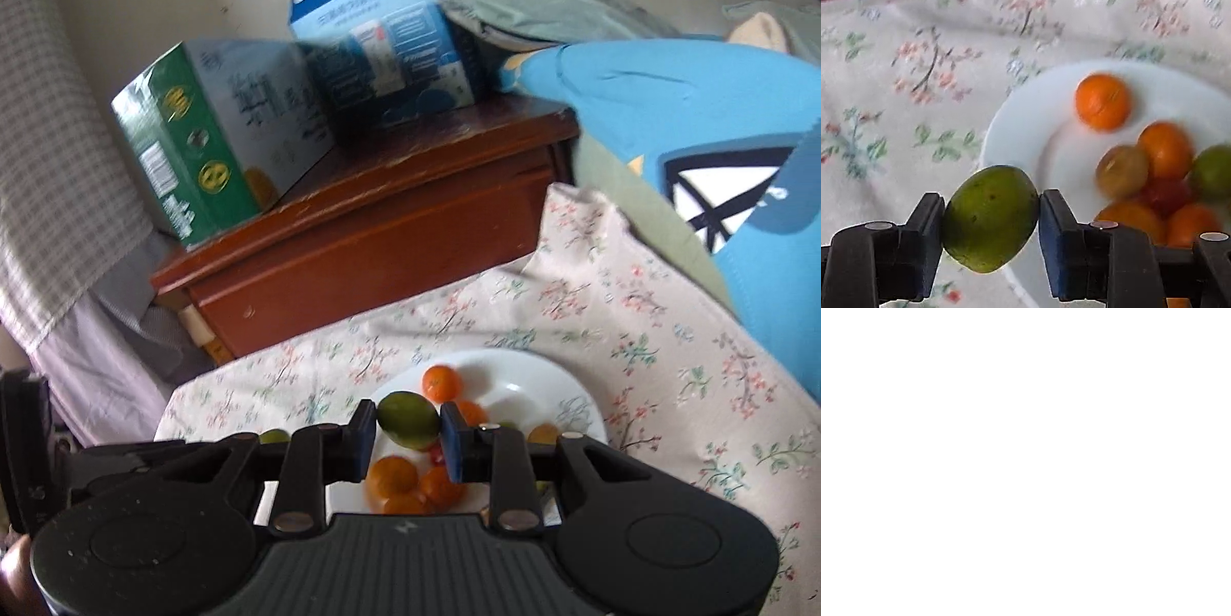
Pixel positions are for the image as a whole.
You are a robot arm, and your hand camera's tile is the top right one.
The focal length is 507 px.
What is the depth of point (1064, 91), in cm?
29.5
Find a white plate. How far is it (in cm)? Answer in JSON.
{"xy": [1034, 128], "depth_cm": 27.0}
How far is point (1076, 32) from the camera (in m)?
0.360
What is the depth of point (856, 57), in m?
0.288
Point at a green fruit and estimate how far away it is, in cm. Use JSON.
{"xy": [990, 218], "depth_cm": 13.8}
